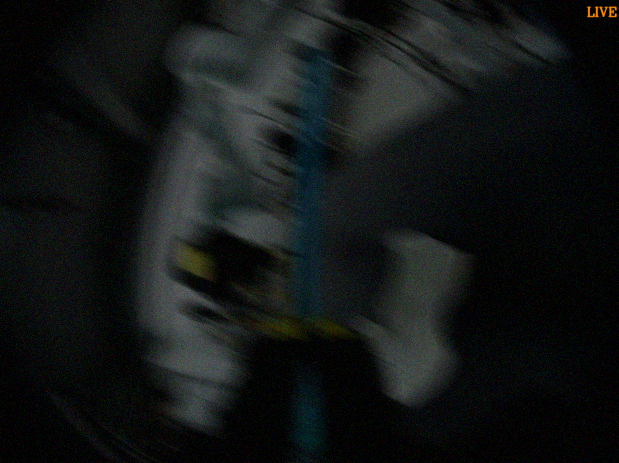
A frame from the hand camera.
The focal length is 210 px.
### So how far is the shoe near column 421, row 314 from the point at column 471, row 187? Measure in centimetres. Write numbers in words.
Twenty-two centimetres

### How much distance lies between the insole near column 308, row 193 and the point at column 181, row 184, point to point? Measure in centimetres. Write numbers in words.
Three hundred fifty-one centimetres

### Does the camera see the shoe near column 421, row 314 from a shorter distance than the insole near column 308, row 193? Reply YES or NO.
NO

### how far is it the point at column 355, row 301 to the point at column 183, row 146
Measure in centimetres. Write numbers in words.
Three hundred forty-six centimetres

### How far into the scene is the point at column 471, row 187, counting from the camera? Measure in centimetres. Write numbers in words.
Twenty-five centimetres

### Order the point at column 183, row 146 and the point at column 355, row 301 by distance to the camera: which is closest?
The point at column 355, row 301

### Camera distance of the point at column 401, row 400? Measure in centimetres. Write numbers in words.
Twenty-three centimetres

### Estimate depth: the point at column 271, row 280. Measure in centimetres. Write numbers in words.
Three hundred twenty-eight centimetres

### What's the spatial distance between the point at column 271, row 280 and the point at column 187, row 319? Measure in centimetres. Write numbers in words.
One hundred seventy-one centimetres

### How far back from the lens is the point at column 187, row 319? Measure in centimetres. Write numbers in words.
Two hundred ninety-one centimetres

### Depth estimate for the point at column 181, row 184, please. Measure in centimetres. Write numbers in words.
Two hundred seventy-nine centimetres

